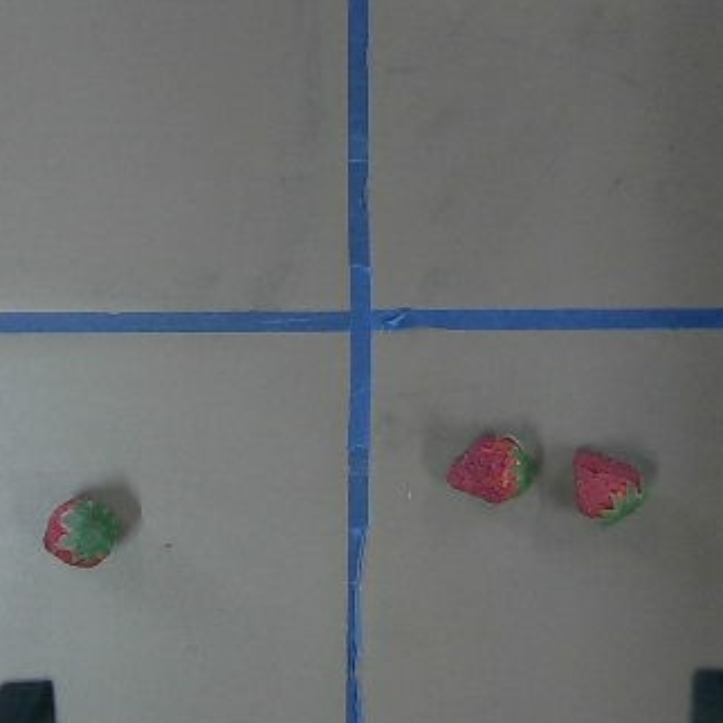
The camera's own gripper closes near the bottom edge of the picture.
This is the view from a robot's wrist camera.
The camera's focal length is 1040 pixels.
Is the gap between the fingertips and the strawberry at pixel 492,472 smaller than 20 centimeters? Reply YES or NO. NO
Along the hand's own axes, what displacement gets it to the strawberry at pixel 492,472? right: 7.8 centimeters, down: 4.3 centimeters and forward: 31.6 centimeters
